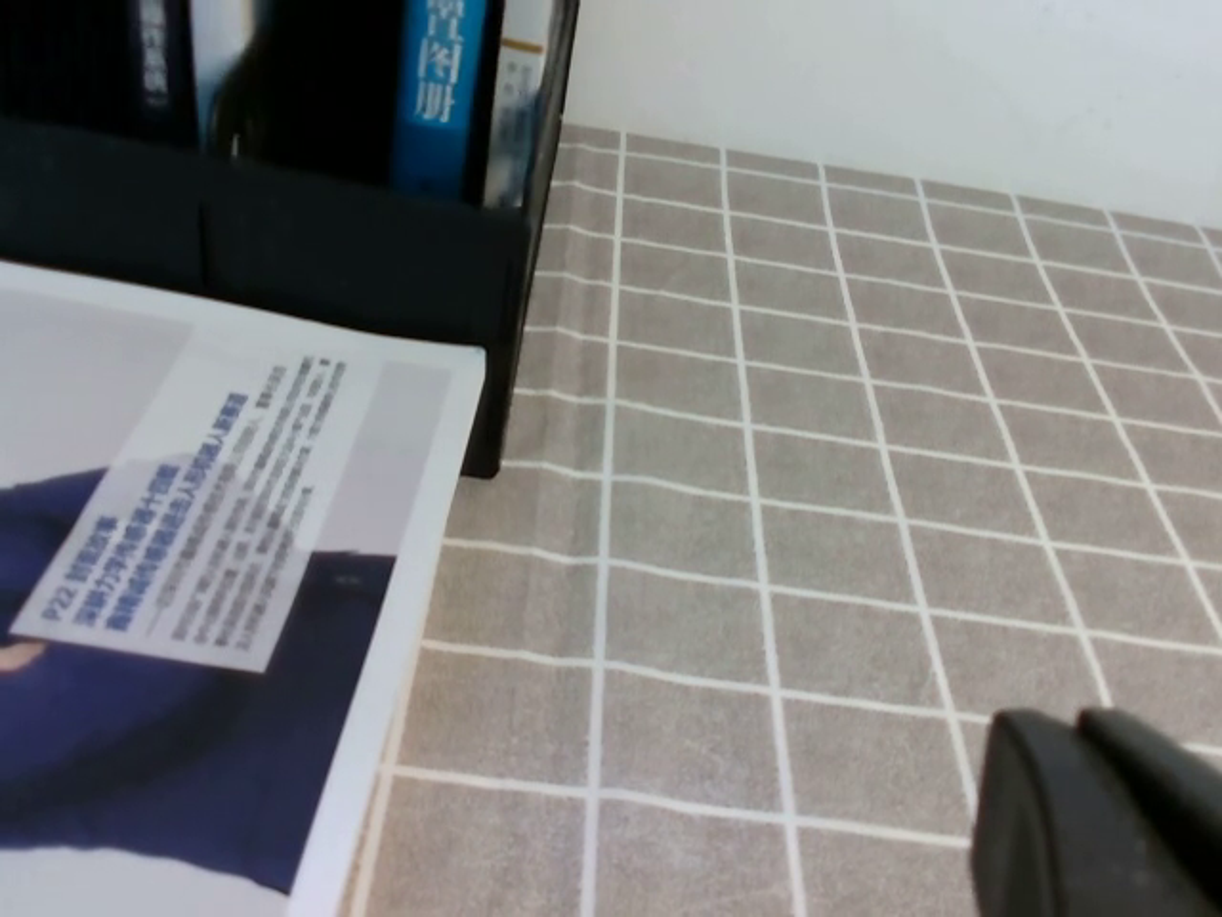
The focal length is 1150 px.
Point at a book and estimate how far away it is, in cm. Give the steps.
Location: (443, 29)
Endpoints: (399, 92), (475, 101)
Size in pixels = sqrt((475 - 399)**2 + (101 - 92)**2) = 77 px
Real size ~ 2.1 cm
Depth = focal length * real size / size in pixels = 1150 * 2.1 / 77 = 31.4 cm
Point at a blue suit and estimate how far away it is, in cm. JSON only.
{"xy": [197, 765], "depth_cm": 22.1}
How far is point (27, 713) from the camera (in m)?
0.223
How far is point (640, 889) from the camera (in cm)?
27.1
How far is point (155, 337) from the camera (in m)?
0.309
